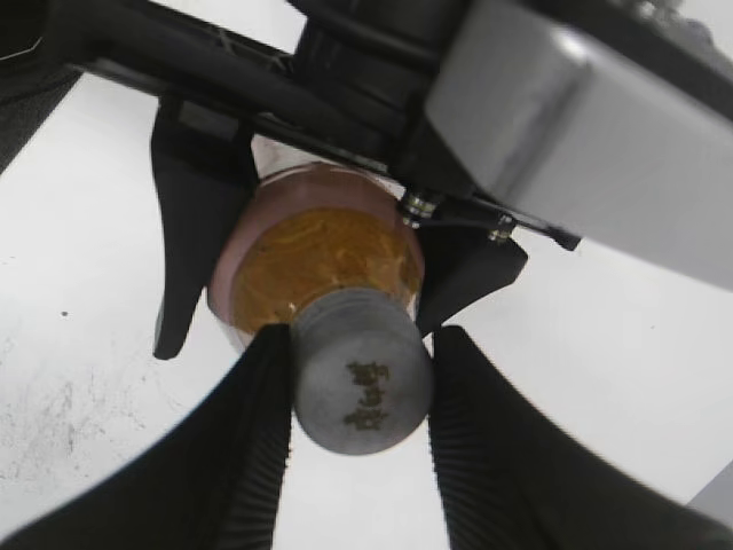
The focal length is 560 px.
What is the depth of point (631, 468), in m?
0.44
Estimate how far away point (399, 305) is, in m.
0.12
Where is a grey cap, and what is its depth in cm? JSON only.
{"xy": [362, 360], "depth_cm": 10.3}
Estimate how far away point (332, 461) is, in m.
0.38
